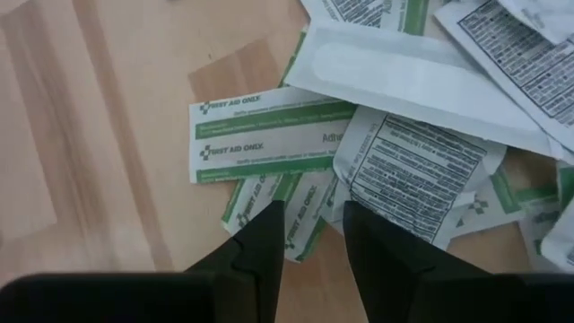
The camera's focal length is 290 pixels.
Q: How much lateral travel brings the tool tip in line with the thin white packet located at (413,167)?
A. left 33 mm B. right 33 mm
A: B.
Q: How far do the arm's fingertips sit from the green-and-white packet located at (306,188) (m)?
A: 0.009 m
